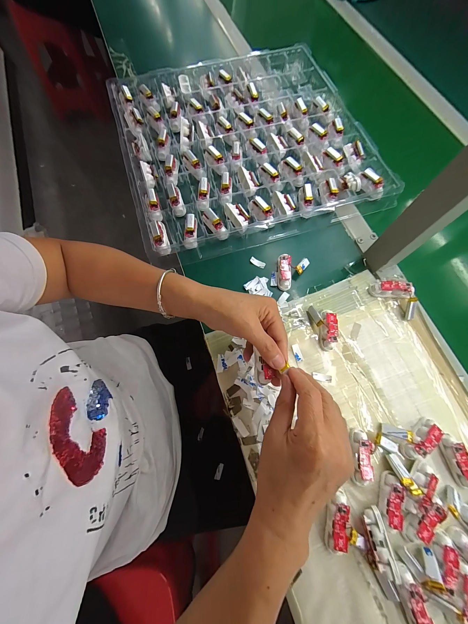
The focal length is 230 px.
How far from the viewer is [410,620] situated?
247 mm

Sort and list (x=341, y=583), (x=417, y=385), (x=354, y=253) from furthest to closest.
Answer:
(x=354, y=253)
(x=417, y=385)
(x=341, y=583)

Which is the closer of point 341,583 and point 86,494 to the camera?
point 86,494

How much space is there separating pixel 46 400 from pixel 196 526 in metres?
0.403

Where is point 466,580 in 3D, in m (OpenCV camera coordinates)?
(0.253, 0.293, 0.249)

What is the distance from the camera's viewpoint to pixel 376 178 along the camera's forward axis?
41.7 centimetres

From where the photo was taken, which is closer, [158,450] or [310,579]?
[310,579]

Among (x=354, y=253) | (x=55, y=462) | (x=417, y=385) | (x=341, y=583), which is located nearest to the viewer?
(x=55, y=462)

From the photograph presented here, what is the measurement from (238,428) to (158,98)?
655 mm

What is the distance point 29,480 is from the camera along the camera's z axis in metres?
0.172

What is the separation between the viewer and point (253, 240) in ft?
1.316

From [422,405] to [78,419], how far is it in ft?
1.425

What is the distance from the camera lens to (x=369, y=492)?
285mm

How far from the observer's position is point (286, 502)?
0.616ft

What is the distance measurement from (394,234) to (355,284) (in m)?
0.087

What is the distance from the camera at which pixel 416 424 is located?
313 mm

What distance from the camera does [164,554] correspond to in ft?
1.630

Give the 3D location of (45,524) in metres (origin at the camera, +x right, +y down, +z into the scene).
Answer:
(-0.144, 0.163, 0.175)

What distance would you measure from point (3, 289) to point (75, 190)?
1792 millimetres

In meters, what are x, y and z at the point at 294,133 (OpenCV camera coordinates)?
(0.117, -0.349, 0.445)

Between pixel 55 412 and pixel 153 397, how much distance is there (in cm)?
17.6

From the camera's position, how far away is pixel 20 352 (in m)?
0.209

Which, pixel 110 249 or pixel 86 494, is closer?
pixel 86 494
